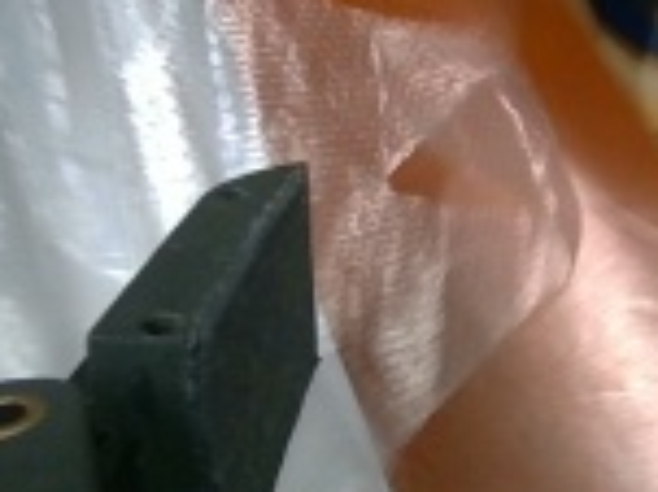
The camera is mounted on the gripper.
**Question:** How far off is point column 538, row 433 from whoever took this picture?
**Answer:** Around 10.8 centimetres

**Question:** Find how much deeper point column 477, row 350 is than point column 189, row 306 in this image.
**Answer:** Around 4.2 centimetres

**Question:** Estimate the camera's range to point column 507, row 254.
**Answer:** Around 11.9 centimetres

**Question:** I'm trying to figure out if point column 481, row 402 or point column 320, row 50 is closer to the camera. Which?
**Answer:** Point column 481, row 402

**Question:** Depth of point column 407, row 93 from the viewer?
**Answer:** Around 13.3 centimetres

